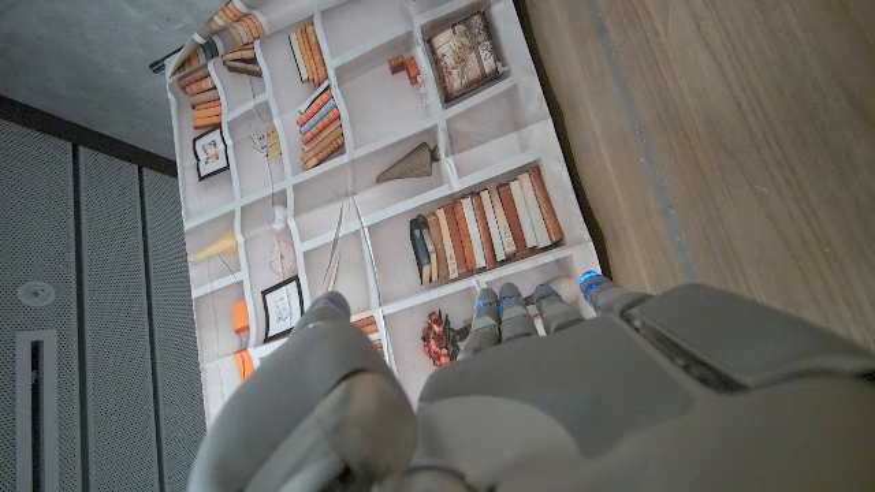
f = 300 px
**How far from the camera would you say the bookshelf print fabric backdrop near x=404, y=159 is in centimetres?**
~60.7 centimetres.

